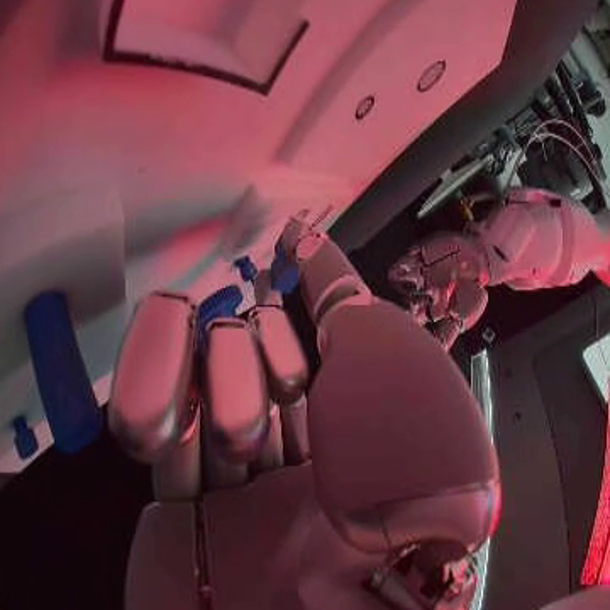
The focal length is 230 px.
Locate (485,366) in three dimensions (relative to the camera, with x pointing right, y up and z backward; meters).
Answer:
(2.135, -0.550, -2.132)

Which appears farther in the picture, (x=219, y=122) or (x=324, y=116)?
(x=324, y=116)

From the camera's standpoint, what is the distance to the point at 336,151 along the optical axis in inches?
4.81

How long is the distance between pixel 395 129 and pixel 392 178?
144 millimetres

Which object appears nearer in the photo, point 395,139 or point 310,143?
point 310,143

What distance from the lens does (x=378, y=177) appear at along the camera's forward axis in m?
0.230

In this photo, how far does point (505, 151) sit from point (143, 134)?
152.3 centimetres

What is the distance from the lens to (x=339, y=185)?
0.579ft

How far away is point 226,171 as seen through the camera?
0.302ft

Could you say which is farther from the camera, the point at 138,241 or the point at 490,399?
the point at 490,399

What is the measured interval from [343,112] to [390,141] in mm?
84

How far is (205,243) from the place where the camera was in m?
0.125

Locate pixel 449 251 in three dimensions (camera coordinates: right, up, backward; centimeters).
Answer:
(17.2, 5.5, -23.7)

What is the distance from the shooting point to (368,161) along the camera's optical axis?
0.166m

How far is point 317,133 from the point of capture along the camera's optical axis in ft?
0.320

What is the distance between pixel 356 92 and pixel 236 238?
0.094 metres

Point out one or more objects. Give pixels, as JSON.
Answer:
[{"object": "long blue bar", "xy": [58, 368]}]

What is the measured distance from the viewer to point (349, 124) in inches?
4.15
